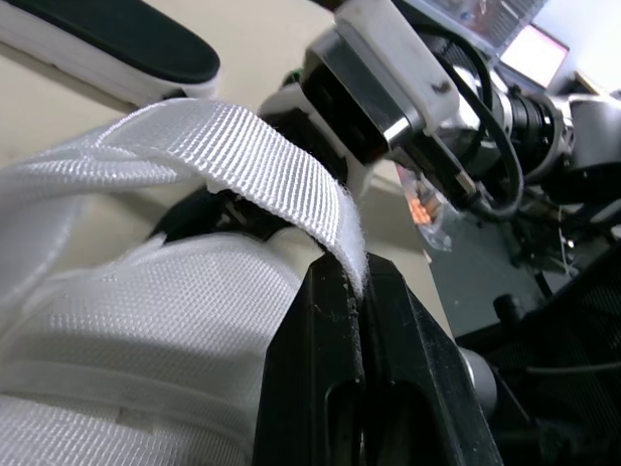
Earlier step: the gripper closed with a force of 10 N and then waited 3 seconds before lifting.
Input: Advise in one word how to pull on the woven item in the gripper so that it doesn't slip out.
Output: Slowly
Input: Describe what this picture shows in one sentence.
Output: A black gripper holds a white woven strap above white mesh fabric on a pale tabletop, with another robot arm and cluttered equipment in the background.
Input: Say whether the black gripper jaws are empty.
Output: No, they are closed on something white.
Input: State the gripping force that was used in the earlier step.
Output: 10 N
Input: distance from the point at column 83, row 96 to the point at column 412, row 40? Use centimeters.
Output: 18.4 cm
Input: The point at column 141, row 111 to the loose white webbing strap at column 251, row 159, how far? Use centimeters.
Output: 2.9 cm
